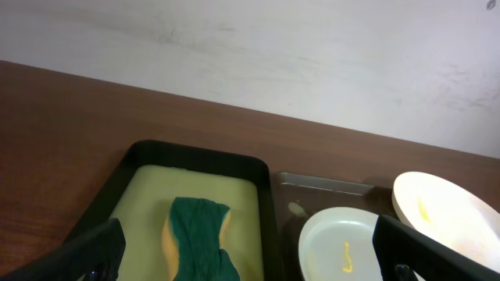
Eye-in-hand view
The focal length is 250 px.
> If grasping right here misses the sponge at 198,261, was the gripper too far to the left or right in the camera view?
Right.
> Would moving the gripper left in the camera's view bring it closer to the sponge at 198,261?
Yes.
